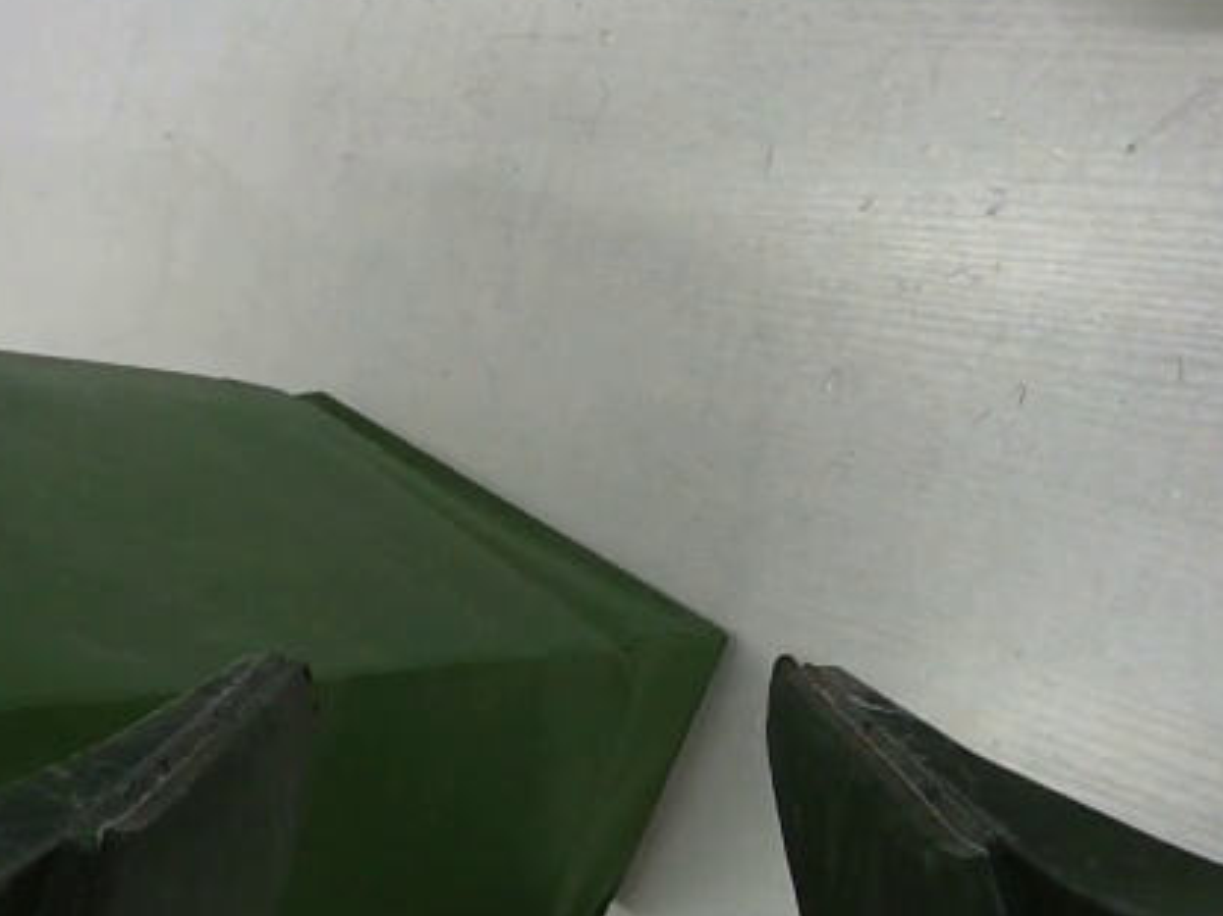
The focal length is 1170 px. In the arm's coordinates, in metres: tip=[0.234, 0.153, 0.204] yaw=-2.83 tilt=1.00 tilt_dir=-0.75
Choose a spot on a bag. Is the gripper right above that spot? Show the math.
Bag: pixel (195, 622)
Spot straight below the gripper: (989, 512)
Offset right in the picture ≈ -0.103 m
Offset up in the picture ≈ -0.016 m
Picture right, in the arm's axes = (cos(yaw), sin(yaw)) = (cos(-2.83), sin(-2.83)) = (-0.952, -0.307)
Picture up, in the arm's axes = (-sin(yaw), cos(yaw)) = (0.307, -0.952)
Move = offset right × picture right + offset up × picture up = -0.103 × (-0.952, -0.307) + (-0.016) × (0.307, -0.952) = (0.093, 0.047) m
New position = tip + move = (0.234, 0.153) + (0.093, 0.047) = (0.327, 0.200) m
Length of the move = √(0.093² + 0.047²) = 0.104 m
Lined up (within 0.02 m)? 0.104 ≥ 0.02, so no
